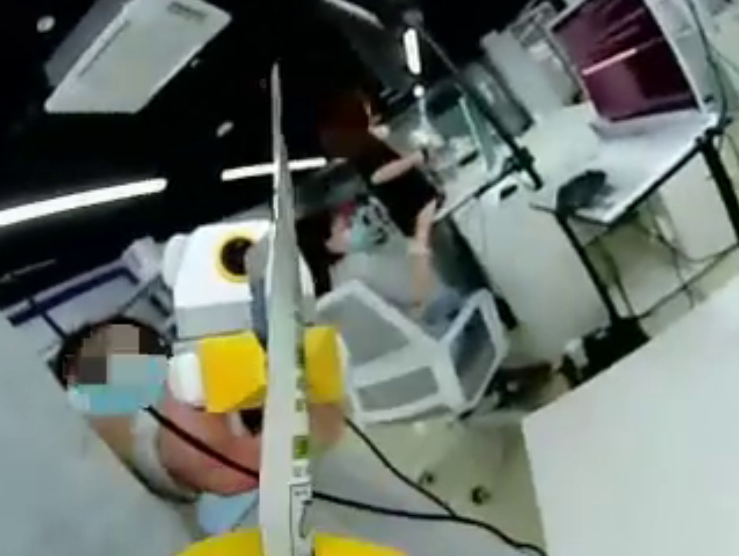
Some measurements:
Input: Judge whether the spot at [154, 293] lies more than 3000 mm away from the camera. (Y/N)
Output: Y
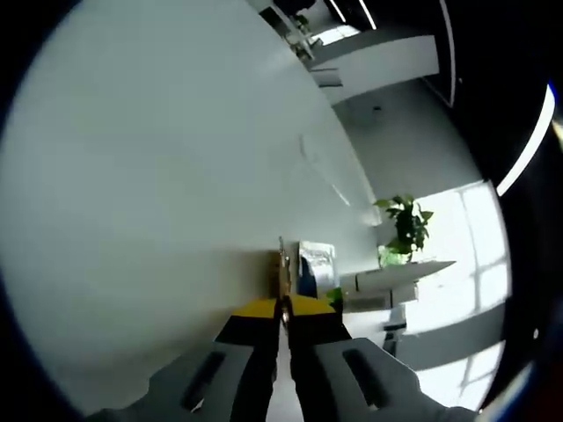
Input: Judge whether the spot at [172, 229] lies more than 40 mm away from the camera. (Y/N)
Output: Y
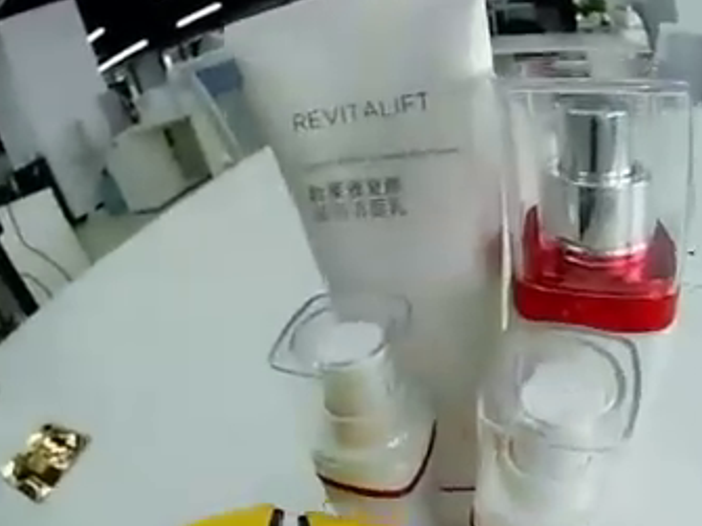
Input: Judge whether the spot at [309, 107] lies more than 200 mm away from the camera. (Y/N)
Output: N
